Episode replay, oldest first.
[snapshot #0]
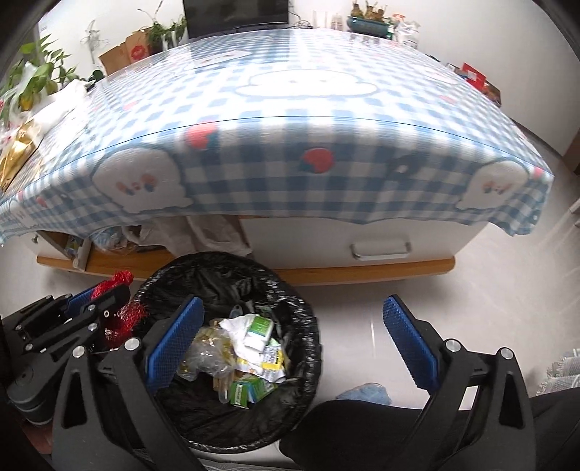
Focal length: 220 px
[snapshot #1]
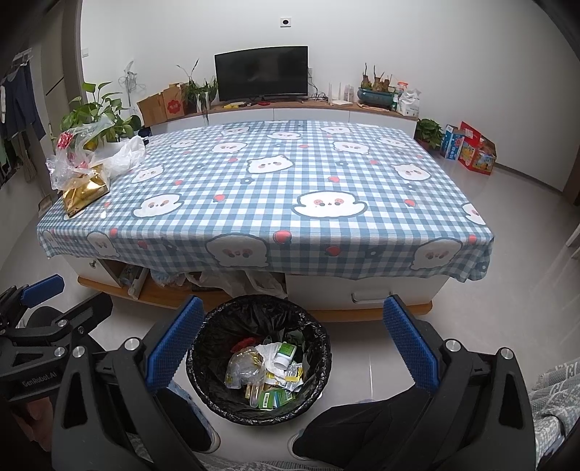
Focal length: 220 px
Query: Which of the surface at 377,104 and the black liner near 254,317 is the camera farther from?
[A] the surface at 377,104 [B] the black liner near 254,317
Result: [A] the surface at 377,104
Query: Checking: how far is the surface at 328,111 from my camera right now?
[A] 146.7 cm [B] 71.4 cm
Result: [A] 146.7 cm
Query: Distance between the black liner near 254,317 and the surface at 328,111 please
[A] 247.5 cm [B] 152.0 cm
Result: [B] 152.0 cm
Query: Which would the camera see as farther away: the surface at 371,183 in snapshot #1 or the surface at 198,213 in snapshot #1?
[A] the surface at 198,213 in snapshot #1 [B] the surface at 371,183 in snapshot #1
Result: [B] the surface at 371,183 in snapshot #1
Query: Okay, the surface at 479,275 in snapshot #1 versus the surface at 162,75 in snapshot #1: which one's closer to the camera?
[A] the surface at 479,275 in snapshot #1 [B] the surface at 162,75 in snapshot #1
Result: [A] the surface at 479,275 in snapshot #1
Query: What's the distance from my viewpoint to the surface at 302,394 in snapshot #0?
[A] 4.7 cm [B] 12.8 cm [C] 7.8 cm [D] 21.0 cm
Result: [D] 21.0 cm
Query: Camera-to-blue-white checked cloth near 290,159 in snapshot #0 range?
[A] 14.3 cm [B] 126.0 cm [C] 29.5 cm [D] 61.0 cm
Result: [A] 14.3 cm
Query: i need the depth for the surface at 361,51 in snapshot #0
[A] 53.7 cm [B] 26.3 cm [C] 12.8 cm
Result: [B] 26.3 cm
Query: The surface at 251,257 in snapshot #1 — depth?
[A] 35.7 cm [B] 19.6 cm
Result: [A] 35.7 cm
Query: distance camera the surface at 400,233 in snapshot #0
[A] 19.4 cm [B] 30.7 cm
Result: [B] 30.7 cm
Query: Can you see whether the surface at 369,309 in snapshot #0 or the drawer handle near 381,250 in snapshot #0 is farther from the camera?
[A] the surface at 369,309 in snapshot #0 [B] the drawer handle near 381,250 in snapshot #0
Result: [A] the surface at 369,309 in snapshot #0
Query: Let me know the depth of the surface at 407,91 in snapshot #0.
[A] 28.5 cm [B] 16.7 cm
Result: [B] 16.7 cm
